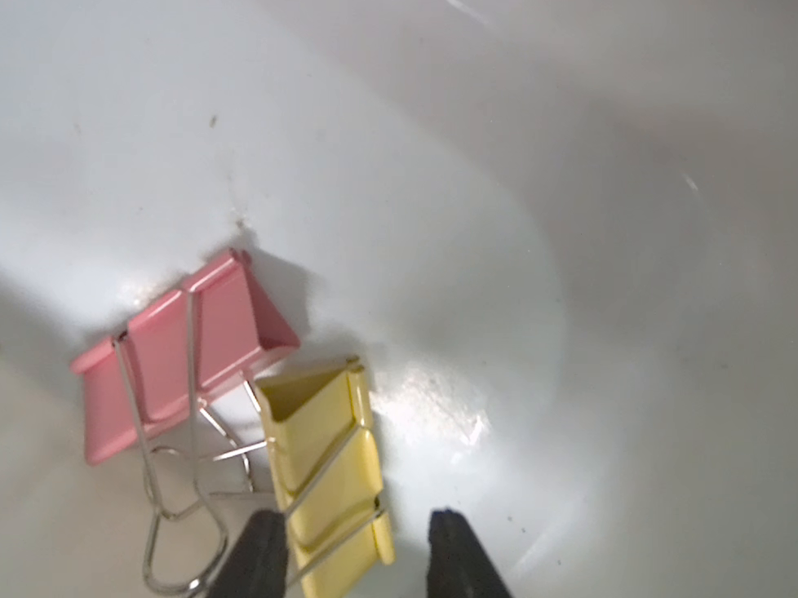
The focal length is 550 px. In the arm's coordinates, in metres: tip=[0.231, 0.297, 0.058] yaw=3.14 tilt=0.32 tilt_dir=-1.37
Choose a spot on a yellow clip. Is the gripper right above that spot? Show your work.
Yellow clip: at (327, 454)
Where the gripper would land: (369, 427)
Error right in the picture ≈ -0.009 m
Error up in the picture ≈ -0.003 m
Picture right, in the arm's axes = (cos(yaw), sin(yaw)) = (cos(3.14), sin(3.14)) = (-1.000, 0.002)
Picture up, in the arm's axes = (-sin(yaw), cos(yaw)) = (-0.002, -1.000)
Move = error right × picture right + error up × picture up = -0.009 × (-1.000, 0.002) + (-0.003) × (-0.002, -1.000) = (0.009, 0.003) m
Target = tip + move = (0.231, 0.297) + (0.009, 0.003) = (0.240, 0.300) m
Length of the move = √(0.009² + 0.003²) = 0.009 m
Lined up (within 0.02 m)? 0.009 < 0.02, so yes
